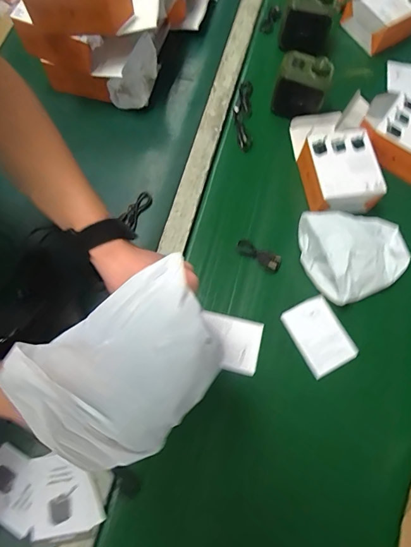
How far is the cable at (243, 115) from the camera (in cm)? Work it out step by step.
Edge pixels: (245, 81), (243, 151)
Actual span ≈ 12.5 cm
Span in pixels = sqrt((245 - 243)^2 + (151 - 81)^2) = 70 px
Focal length ≈ 360 px
Distance = focal length * actual span / span in pixels = 360 * 12.5 / 70 = 64.3 cm
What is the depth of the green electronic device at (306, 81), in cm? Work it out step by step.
Edge pixels: (306, 54), (290, 119)
Actual span ≈ 11.3 cm
Span in pixels = sqrt((306 - 290)^2 + (119 - 54)^2) = 67 px
Distance = focal length * actual span / span in pixels = 360 * 11.3 / 67 = 60.7 cm
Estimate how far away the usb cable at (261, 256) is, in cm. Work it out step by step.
Edge pixels: (236, 245), (280, 267)
Actual span ≈ 7.5 cm
Span in pixels = sqrt((280 - 236)^2 + (267 - 245)^2) = 49 px
Distance = focal length * actual span / span in pixels = 360 * 7.5 / 49 = 55.1 cm
